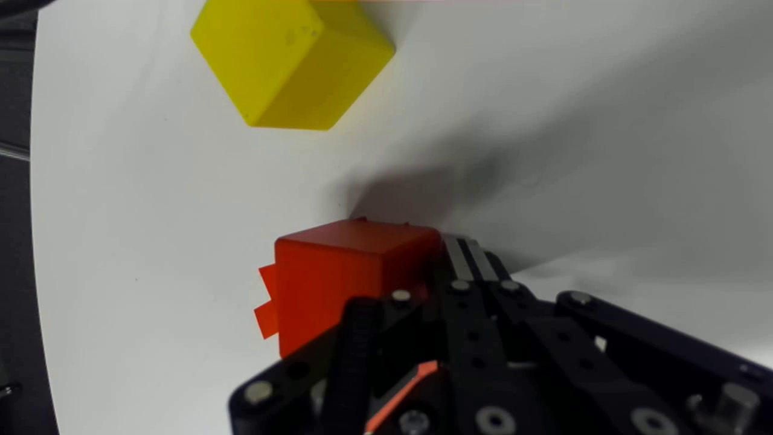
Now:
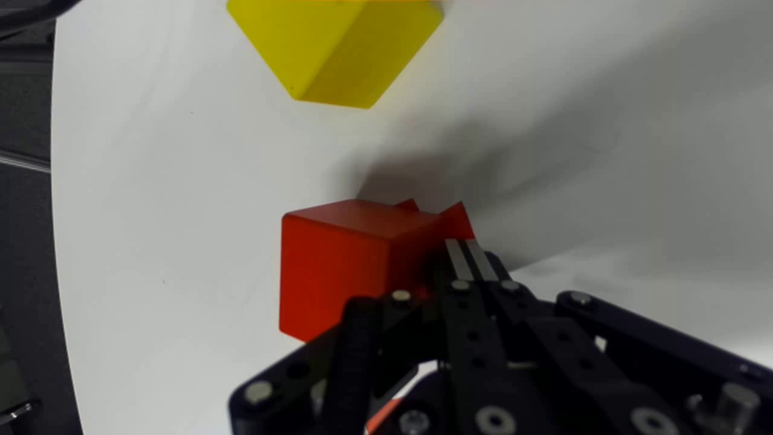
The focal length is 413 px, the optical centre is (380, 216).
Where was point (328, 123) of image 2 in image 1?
[292, 139]
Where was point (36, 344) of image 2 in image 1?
[17, 329]
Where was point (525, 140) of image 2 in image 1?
[467, 168]
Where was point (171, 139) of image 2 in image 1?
[145, 142]
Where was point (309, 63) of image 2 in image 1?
[263, 93]
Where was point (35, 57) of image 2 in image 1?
[17, 43]
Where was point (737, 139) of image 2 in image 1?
[646, 181]
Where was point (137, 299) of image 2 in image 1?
[111, 295]
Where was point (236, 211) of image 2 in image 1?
[206, 216]
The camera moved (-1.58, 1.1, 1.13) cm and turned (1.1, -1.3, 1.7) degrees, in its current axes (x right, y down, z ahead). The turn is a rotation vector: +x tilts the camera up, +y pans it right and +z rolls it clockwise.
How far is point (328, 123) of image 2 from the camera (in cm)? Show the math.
Match in image 1: (292, 139)
Lens distortion: small
Without the rotation = (292, 139) rotated by (-1.1, 1.3, -1.7) degrees = (300, 150)
Parallax in x = 300 - 328 = -28 px
Pixels from centre = 300 - 380 = -80 px
Depth = (focal length · move right - pixels from centre · move ahead) / parallax = (413 · (-1.58) - (-80) · 1.13) / (-28) = (-652.54 - (-90.4)) / (-28) = -562.14 / (-28) = 20.1 cm
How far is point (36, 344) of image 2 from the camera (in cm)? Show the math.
Match in image 1: (17, 329)
Lens distortion: small
Without the rotation = (17, 329) rotated by (-1.1, 1.3, -1.7) degrees = (35, 346)
Parallax in y = 346 - 344 = 2 px, too small to triangulate
Depth ≈ 243.8 cm
